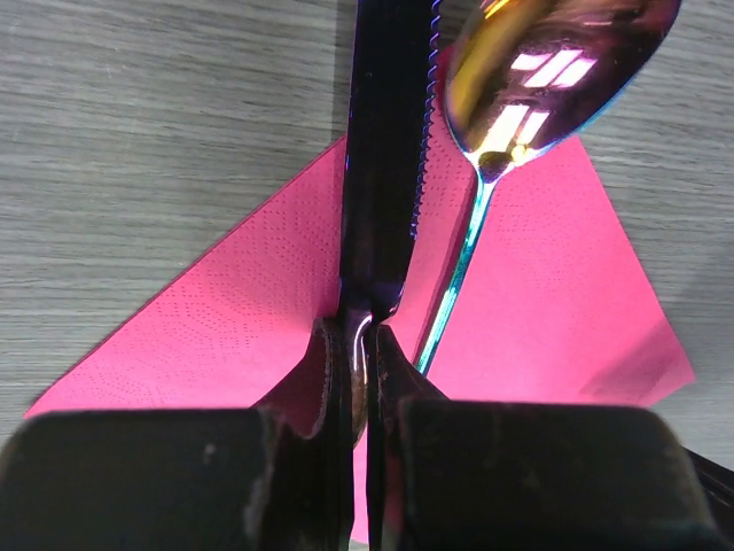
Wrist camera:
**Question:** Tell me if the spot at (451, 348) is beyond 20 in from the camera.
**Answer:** No

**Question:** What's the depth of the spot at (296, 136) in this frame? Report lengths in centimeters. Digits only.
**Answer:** 10.8

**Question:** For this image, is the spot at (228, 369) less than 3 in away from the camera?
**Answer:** No

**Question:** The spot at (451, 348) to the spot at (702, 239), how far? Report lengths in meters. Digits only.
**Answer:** 0.092

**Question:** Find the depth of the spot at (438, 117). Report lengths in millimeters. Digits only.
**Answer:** 109

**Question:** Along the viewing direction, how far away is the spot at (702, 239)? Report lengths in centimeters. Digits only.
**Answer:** 14.9

